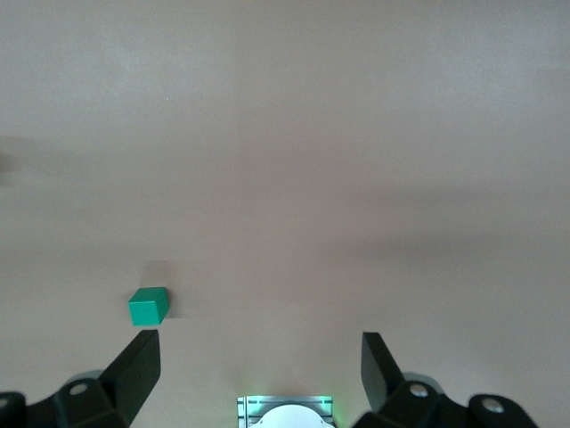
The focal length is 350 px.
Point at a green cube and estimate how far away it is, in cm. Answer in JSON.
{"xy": [149, 307], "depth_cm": 59.1}
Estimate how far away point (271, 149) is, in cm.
56.3
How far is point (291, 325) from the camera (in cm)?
66.1
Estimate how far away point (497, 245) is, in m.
0.621
